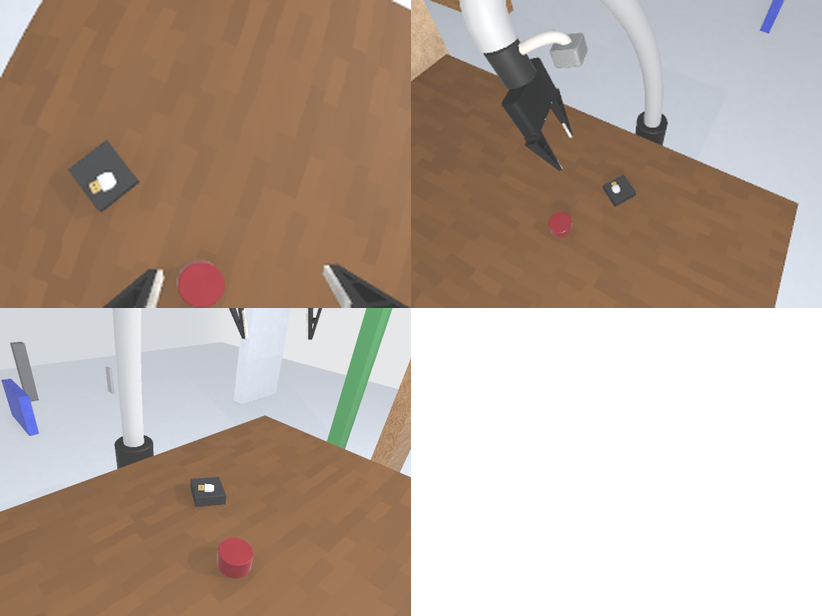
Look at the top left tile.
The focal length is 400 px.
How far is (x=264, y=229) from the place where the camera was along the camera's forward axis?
0.472 m

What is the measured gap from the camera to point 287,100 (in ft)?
1.661

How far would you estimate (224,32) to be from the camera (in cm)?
51.7

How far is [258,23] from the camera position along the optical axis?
20.63 inches

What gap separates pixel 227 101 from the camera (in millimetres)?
498

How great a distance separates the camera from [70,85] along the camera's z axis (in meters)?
0.484

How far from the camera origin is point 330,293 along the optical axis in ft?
1.520

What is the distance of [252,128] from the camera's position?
0.494m

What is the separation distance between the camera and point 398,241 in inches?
19.04
